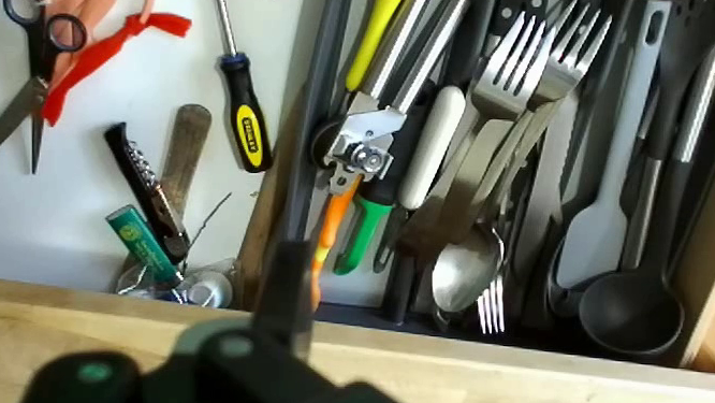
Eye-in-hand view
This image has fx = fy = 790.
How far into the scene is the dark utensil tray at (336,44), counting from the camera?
59.2 centimetres.
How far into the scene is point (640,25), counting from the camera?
58.0 centimetres.
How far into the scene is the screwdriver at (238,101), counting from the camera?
60.6 centimetres.
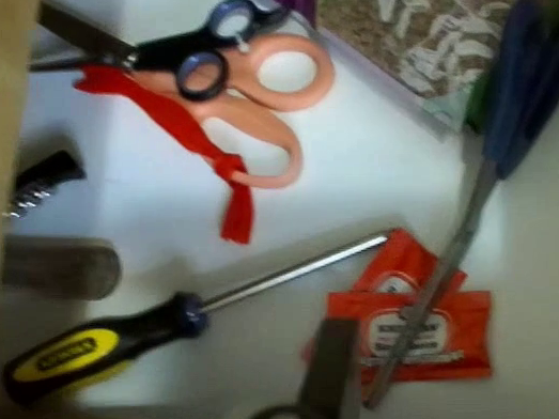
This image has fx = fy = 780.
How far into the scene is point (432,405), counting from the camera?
34.6 centimetres.
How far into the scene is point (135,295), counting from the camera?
41.0 centimetres.
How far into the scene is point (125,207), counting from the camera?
43.0 centimetres.
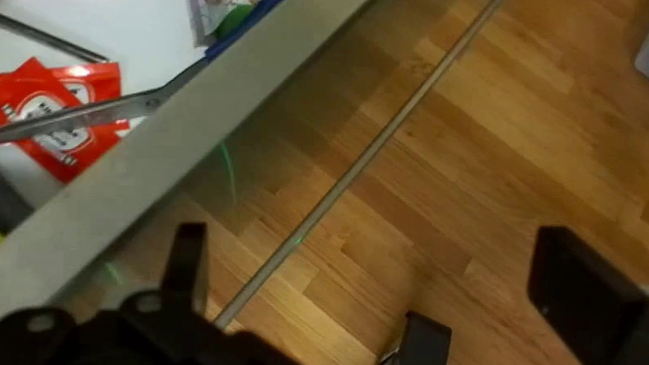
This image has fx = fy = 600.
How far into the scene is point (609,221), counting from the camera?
142.2 centimetres.
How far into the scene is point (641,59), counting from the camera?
168.2 centimetres.
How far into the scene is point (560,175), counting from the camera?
143.1 centimetres.
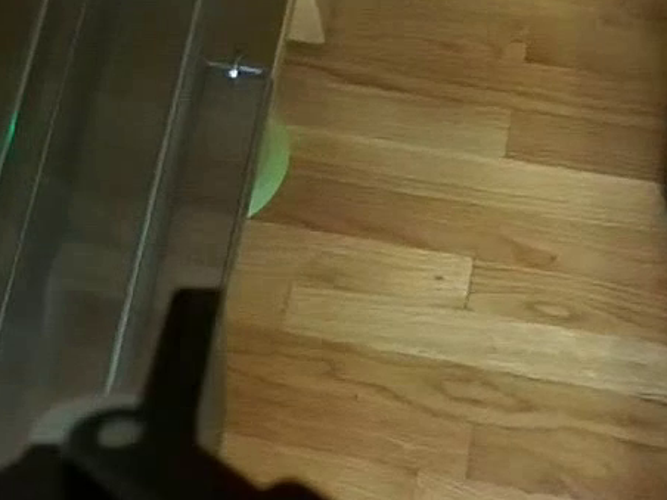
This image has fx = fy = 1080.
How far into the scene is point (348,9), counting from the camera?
125.5 centimetres.
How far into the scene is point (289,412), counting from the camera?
116.9 centimetres.
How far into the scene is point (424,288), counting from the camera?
118.8 centimetres.
